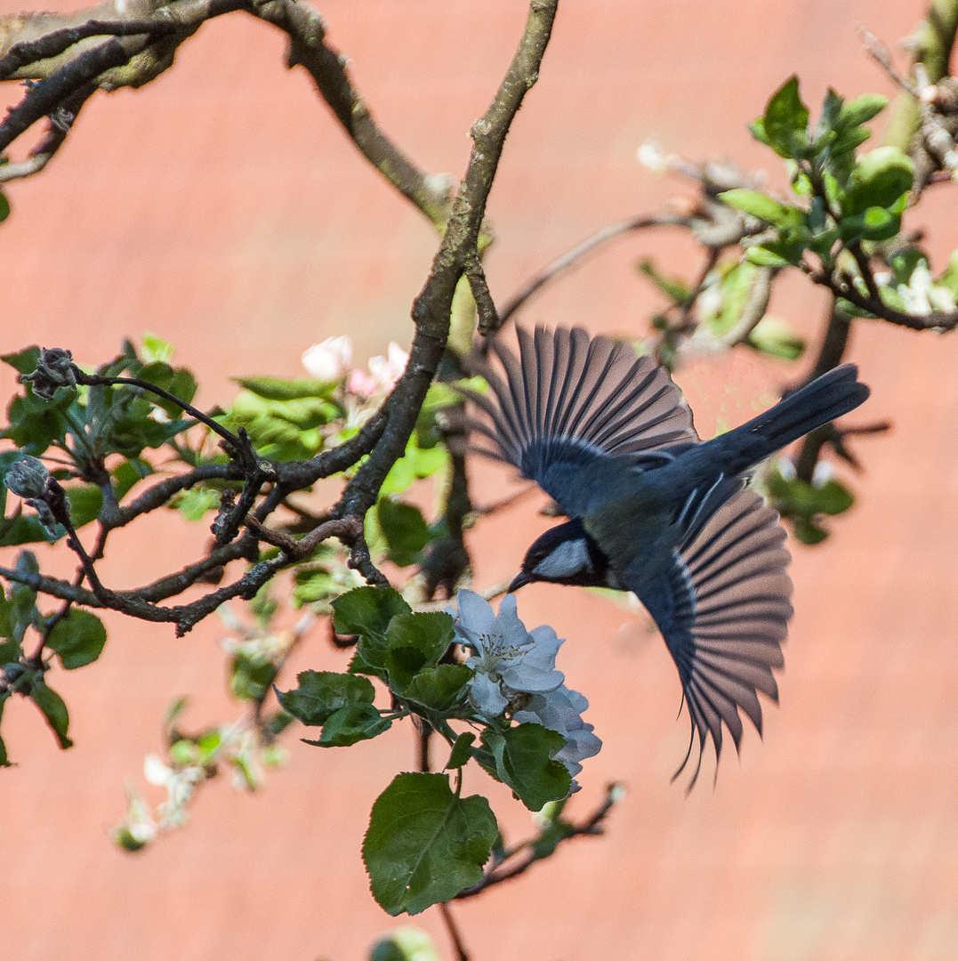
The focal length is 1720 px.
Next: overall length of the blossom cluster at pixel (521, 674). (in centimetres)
7.0
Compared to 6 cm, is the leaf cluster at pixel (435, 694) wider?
yes
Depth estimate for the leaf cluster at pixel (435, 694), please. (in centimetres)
55.7
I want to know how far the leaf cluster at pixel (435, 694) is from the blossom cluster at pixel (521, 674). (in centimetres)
3.3
